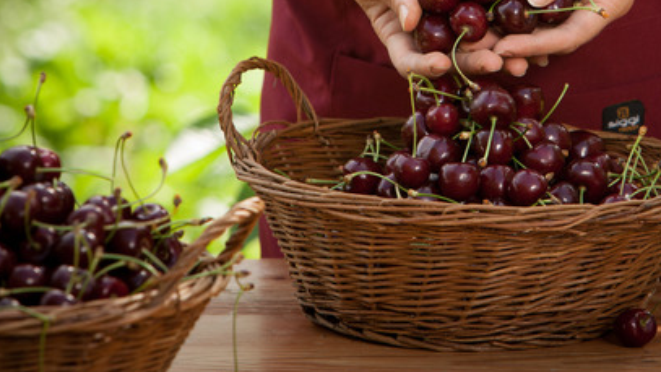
From where the picture was taken, the basket handle located at column 210, row 234 is about 107.6 cm away.
The distance from the camera to the spot at column 83, row 273 is 106.3 cm.
In this image, the depth of the wicker basket located at column 462, row 244 is roughly 120.0 cm.
